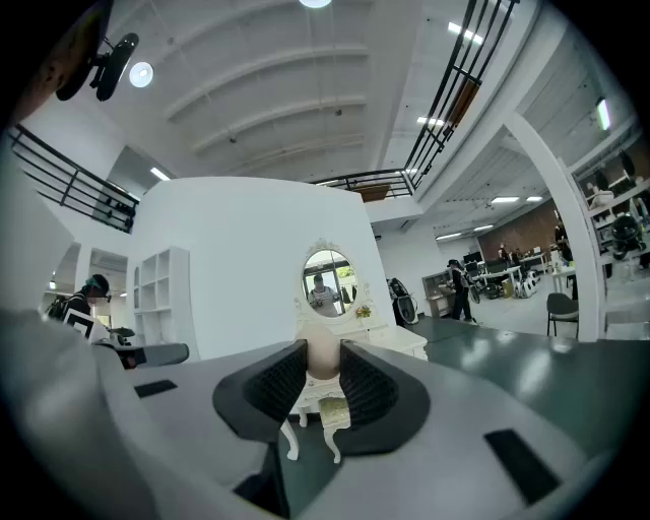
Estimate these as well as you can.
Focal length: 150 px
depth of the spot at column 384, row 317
117 cm
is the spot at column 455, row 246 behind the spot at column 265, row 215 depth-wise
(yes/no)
yes
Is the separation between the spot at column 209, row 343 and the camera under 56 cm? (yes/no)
no
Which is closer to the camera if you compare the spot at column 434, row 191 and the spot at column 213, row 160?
the spot at column 434, row 191
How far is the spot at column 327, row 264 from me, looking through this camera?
131 cm
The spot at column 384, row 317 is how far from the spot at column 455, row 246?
547 cm
